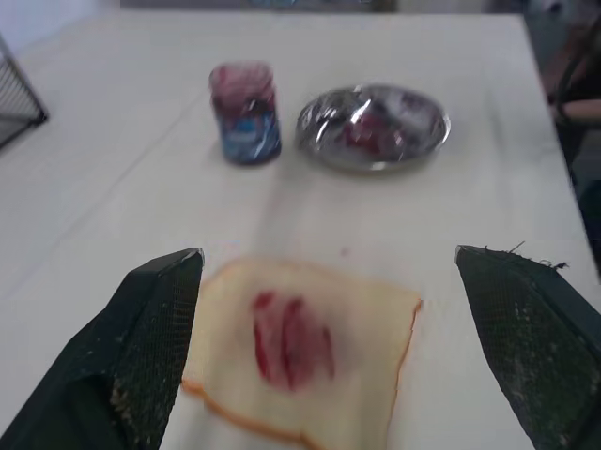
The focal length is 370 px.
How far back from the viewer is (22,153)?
1.301 feet

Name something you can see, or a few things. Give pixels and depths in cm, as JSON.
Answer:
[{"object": "bread", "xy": [364, 361], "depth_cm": 20.3}]

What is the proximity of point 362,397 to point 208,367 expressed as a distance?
8.5cm

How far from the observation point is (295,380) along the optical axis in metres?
0.198

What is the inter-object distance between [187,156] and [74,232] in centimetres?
12.4

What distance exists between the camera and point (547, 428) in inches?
2.62

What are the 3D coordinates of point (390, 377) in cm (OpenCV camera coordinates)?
(4.8, 8.0, 19.7)

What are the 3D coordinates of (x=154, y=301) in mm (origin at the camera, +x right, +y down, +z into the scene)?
(-28, 14, 70)

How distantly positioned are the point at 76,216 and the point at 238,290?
18.0 centimetres

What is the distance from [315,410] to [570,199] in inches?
10.42

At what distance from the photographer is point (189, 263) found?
9.2 centimetres

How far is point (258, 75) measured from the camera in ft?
1.024

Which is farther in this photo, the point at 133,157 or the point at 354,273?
the point at 133,157

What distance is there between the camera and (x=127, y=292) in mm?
71

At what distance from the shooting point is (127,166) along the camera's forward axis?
1.198ft

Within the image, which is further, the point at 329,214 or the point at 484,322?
the point at 329,214

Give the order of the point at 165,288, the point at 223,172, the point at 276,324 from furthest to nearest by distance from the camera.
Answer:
the point at 223,172, the point at 276,324, the point at 165,288

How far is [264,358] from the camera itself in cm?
20.7
